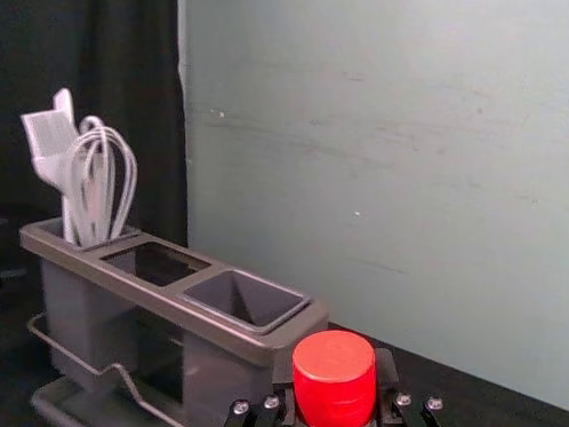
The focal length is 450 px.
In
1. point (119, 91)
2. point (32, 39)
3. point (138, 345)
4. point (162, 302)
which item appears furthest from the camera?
point (119, 91)

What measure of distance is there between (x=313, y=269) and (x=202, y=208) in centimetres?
29.7

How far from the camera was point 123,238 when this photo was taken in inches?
13.13

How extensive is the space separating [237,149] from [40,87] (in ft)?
1.221

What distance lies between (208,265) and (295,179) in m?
0.588

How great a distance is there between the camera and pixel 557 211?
652 mm

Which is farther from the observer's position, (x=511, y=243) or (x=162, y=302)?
(x=511, y=243)

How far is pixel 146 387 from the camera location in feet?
1.303

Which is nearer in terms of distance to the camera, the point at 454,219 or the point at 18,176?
the point at 454,219

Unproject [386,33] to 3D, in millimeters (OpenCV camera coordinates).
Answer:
(166, -291, 713)

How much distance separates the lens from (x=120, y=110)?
0.903 m

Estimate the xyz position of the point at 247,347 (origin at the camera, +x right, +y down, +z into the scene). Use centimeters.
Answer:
(-1.8, 6.7, 22.9)

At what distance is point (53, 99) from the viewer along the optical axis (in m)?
0.823

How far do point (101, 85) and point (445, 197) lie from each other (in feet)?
2.214

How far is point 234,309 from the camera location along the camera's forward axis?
0.988ft

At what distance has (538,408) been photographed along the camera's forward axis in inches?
16.83

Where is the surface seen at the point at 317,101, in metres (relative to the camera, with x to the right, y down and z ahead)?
(0.060, -0.204, 0.813)

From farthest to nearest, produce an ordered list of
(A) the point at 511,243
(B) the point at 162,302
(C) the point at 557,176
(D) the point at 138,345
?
1. (A) the point at 511,243
2. (C) the point at 557,176
3. (D) the point at 138,345
4. (B) the point at 162,302

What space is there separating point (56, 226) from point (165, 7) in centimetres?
66.6

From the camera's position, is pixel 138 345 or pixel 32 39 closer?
pixel 138 345

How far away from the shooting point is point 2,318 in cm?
50.2

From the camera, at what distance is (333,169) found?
2.738ft

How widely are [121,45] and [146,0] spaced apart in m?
0.099
